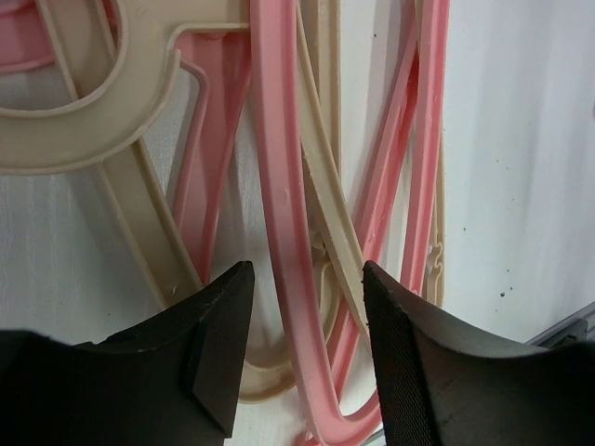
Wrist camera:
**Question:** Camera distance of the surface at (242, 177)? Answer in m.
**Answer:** 0.149 meters.

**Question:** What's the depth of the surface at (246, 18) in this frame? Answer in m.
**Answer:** 0.123 meters.

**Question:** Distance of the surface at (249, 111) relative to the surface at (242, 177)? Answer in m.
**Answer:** 0.026 meters.

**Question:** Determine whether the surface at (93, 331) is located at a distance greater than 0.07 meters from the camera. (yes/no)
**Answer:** Yes.

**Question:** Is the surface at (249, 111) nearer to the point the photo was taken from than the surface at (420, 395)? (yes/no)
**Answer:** No.

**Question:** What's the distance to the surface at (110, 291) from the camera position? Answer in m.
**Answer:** 0.123 meters.

